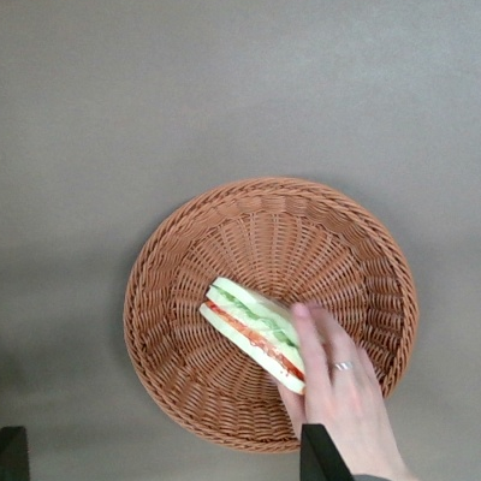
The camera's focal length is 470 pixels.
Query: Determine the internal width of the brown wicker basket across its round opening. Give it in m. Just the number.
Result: 0.271
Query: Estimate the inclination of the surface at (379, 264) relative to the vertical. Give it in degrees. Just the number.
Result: 29
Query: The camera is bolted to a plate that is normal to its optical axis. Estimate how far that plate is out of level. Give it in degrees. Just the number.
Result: 11
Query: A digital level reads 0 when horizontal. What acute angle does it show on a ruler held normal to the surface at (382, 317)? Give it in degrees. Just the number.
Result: 30
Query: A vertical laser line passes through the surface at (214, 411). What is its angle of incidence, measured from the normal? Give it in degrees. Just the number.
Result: 59
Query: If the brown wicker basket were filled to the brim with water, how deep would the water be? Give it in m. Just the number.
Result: 0.043
